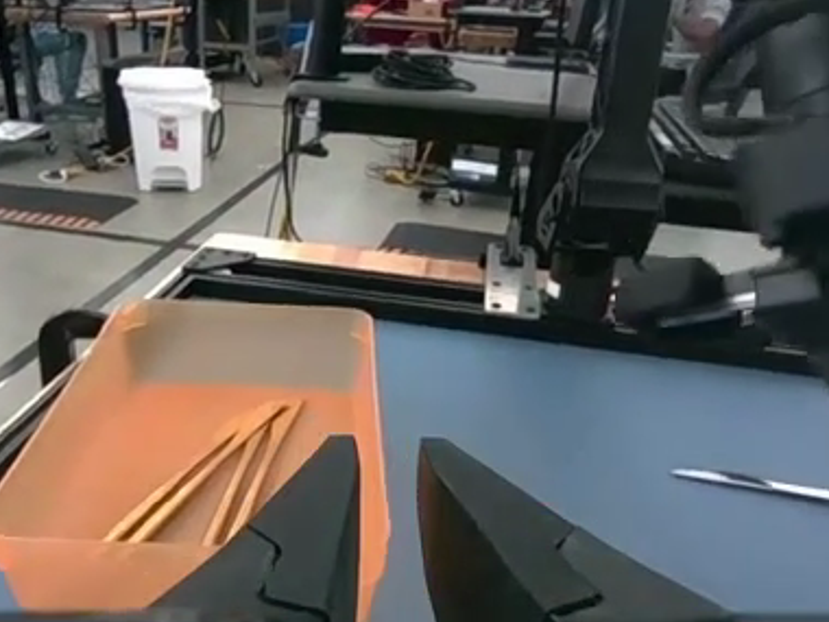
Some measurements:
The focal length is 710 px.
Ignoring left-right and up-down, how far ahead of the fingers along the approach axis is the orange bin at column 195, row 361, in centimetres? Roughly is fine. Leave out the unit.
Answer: 40
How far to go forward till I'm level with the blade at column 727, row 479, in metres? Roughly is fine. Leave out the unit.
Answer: 0.31
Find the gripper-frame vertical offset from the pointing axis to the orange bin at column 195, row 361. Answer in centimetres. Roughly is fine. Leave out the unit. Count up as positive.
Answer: -14
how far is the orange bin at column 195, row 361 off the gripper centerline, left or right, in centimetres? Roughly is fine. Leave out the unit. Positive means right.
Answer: -11
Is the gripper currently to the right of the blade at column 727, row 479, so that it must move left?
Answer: No
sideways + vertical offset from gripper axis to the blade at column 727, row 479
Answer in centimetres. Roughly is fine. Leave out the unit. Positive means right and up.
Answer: 25, -19
